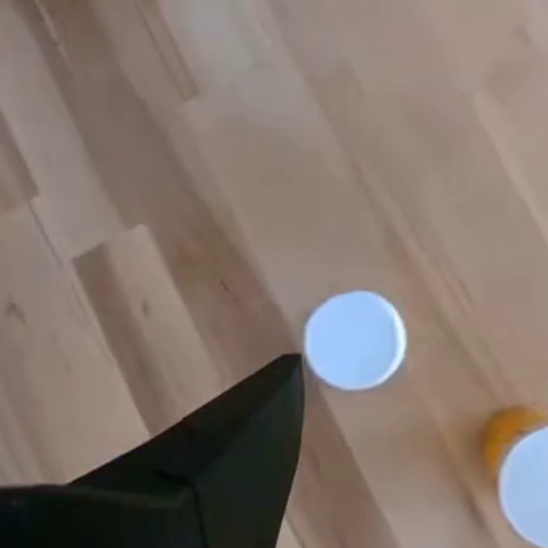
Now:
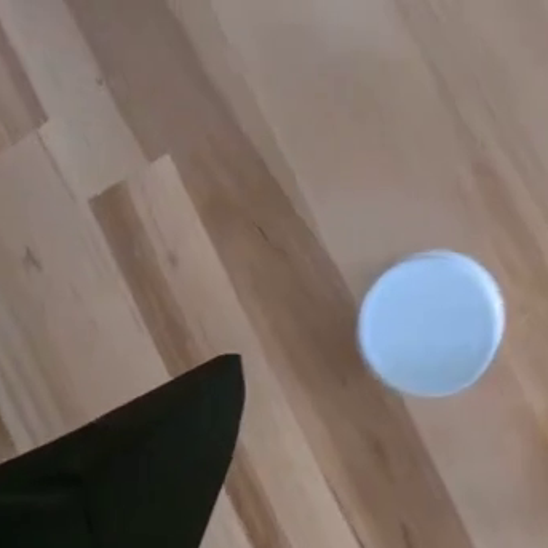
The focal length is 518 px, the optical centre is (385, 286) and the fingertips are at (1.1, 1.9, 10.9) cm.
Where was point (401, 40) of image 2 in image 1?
[324, 131]
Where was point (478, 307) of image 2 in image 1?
[387, 328]
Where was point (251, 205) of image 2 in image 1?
[212, 263]
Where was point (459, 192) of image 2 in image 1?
[371, 248]
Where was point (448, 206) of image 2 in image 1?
[364, 260]
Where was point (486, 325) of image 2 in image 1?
[391, 335]
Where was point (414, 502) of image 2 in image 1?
[340, 495]
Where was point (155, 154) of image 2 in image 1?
[132, 223]
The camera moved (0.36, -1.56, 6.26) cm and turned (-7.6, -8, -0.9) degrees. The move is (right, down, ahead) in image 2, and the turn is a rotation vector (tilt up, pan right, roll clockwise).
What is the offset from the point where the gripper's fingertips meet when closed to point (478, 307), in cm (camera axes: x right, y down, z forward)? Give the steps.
Same point in image 1: (387, 328)
Lens distortion: small
Corrected for the turn = (387, 328) rotated by (7.6, 8, 0.9) degrees = (460, 260)
Parallax in y = 260 - 307 = -47 px
Pixels from centre = 260 - 286 = -26 px
Depth = (focal length · move down - pixels from centre · move ahead) / parallax = (518 · (-1.56) - (-26) · 6.26) / (-47) = (-808.08 - (-162.76)) / (-47) = -645.32 / (-47) = 13.7 cm
Right of the camera = (x - centre x) · depth / focal length = (478 - 385) · 13.7 / 518 = 2.5 cm
Down from the camera = (y - centre y) · depth / focal length = (307 - 286) · 13.7 / 518 = 0.6 cm
From the fingertips = (right, down, depth) - fingertips = (2.5, 0.6, 13.7) - (1.1, 1.9, 10.9) = (1.4, -1.3, 2.8) cm
If I closed now, would that point be between the fingertips? no
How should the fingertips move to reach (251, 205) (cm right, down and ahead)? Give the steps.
Same point in image 1: (212, 263)
Lens distortion: small
Corrected for the turn = (212, 263) rotated by (7.6, 8, 0.9) degrees = (288, 193)
Parallax in x = 288 - 251 = 37 px
Pixels from centre = 288 - 385 = -97 px
Depth = (focal length · move right - pixels from centre · move ahead) / parallax = (518 · 0.36 - (-97) · 6.26) / 37 = (186.48 - (-607.22)) / 37 = 793.7 / 37 = 21.5 cm
Right of the camera = (x - centre x) · depth / focal length = (251 - 385) · 21.5 / 518 = -5.6 cm
Down from the camera = (y - centre y) · depth / focal length = (205 - 286) · 21.5 / 518 = -3.4 cm
From the fingertips = (right, down, depth) - fingertips = (-5.6, -3.4, 21.5) - (1.1, 1.9, 10.9) = (-6.7, -5.3, 10.6) cm
If I closed now, would that point be between the fingertips? no
